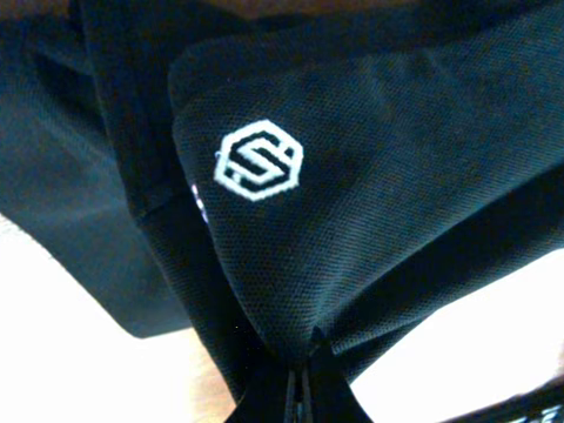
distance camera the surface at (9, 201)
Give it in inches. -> about 6.8 in
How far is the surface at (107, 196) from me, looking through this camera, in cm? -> about 18.1 cm
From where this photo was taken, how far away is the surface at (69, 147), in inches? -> about 6.5 in
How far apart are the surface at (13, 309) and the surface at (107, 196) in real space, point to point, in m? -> about 0.091 m
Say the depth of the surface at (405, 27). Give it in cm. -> about 16.7 cm
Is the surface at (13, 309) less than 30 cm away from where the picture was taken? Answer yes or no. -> yes
